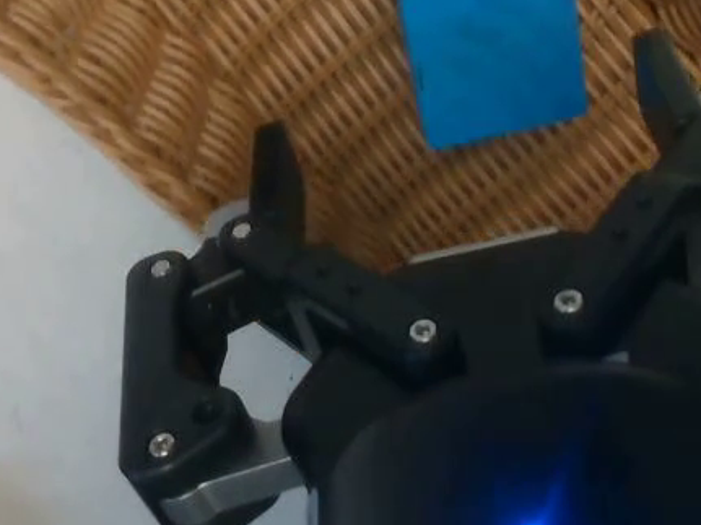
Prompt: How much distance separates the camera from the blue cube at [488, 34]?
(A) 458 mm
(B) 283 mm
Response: B

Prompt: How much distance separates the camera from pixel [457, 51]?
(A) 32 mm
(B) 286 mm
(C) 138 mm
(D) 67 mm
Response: B

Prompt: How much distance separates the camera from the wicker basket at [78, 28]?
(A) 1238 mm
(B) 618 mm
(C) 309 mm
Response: C

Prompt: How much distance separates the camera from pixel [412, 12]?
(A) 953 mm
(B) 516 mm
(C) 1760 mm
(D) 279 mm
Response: D

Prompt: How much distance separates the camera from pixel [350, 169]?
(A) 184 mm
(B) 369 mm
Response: B

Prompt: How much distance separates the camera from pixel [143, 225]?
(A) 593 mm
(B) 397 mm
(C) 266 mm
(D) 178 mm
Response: B

